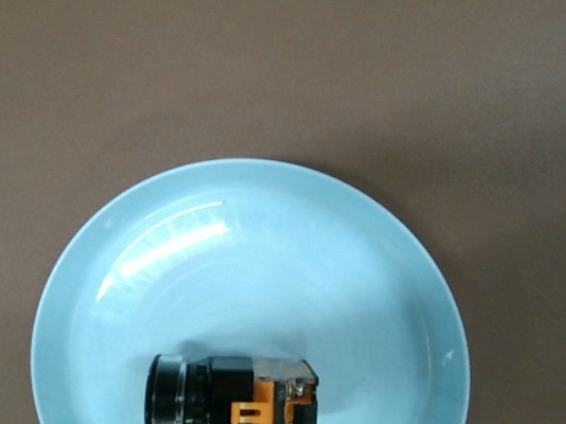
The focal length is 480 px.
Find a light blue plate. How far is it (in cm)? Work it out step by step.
Position in the image: (251, 257)
Edge pixels: (32, 362), (467, 362)
Apparent size = 467 − 32 = 435 px
Actual size ≈ 18.3 cm
Depth = focal length × actual size / apparent size = 480 × 18.3 / 435 = 20.2 cm
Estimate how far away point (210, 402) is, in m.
0.186
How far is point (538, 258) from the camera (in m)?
0.197
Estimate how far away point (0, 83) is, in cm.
21.2
